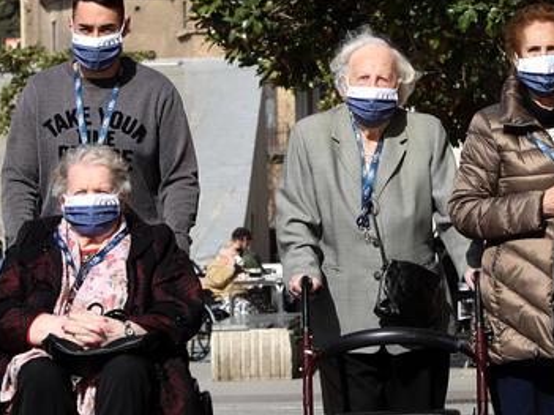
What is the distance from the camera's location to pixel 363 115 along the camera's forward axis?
9.23 metres

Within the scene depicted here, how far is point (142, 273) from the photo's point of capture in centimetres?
874

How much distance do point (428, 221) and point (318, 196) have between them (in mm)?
376

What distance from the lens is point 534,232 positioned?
29.3 ft

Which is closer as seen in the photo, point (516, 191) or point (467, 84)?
point (516, 191)

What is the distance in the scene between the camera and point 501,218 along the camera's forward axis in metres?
8.93

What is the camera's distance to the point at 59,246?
29.1ft

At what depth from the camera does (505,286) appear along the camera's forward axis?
8963 mm

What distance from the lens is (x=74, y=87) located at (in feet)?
31.1

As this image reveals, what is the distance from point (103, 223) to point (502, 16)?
633 inches

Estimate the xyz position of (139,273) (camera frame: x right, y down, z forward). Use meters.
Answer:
(-0.42, 0.20, 8.73)

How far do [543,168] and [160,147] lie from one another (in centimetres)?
133

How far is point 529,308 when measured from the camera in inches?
351

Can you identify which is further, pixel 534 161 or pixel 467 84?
pixel 467 84

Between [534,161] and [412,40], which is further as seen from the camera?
[412,40]

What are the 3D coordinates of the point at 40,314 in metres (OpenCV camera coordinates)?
(-0.72, 0.33, 8.61)

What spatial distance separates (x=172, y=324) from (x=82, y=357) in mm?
292

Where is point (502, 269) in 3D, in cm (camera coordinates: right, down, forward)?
(72, 20, 896)

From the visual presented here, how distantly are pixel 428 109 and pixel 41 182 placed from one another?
18543 millimetres

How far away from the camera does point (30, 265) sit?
345 inches

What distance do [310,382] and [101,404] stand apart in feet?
2.68
